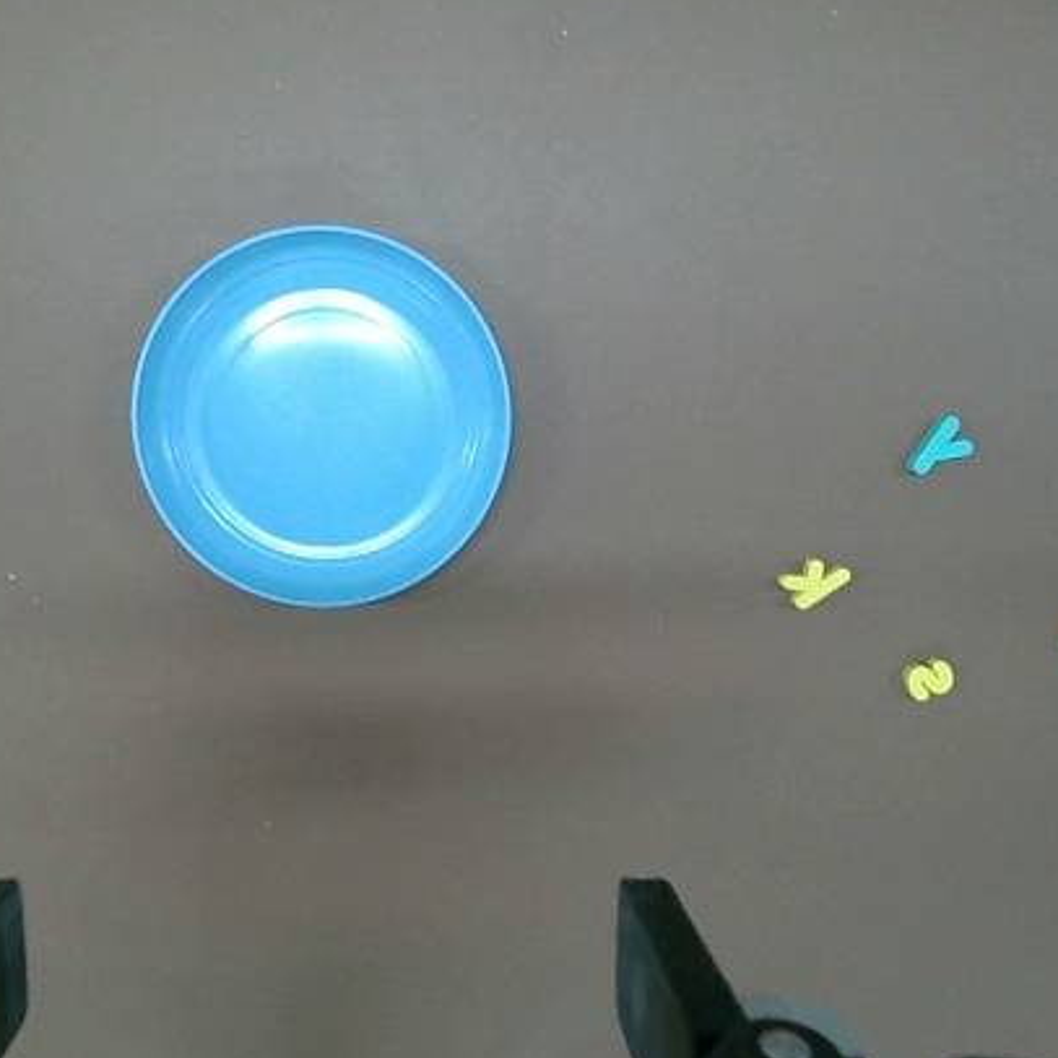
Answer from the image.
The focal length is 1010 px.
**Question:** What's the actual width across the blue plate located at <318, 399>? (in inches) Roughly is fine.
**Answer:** About 8 in.

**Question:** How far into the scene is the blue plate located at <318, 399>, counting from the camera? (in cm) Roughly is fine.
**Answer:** About 54 cm.

